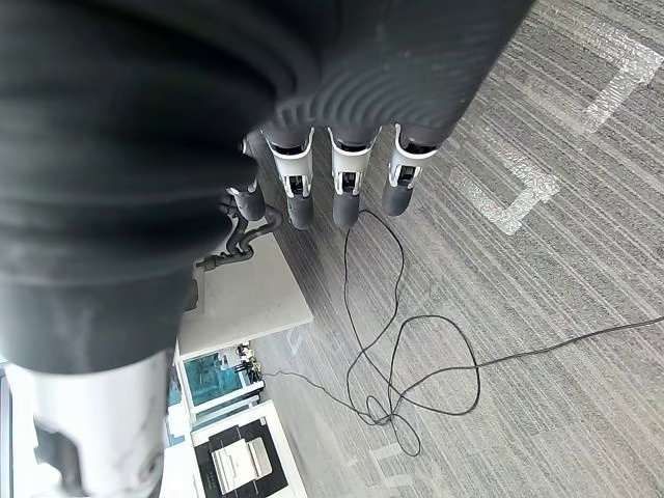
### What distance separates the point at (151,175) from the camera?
From where the picture was taken, the point at (151,175) is about 5.7 cm away.

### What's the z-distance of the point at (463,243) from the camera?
The camera's distance to the point at (463,243) comes out to 83.4 cm.

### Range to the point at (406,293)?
The point at (406,293) is at a depth of 104.2 cm.

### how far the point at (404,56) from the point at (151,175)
The actual distance between the point at (404,56) and the point at (151,175) is close to 6.1 cm.

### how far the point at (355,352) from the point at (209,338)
The segment joining the point at (355,352) and the point at (209,338) has a length of 63.1 cm.

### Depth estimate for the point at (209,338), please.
The distance between the lens and the point at (209,338) is 141.4 cm.

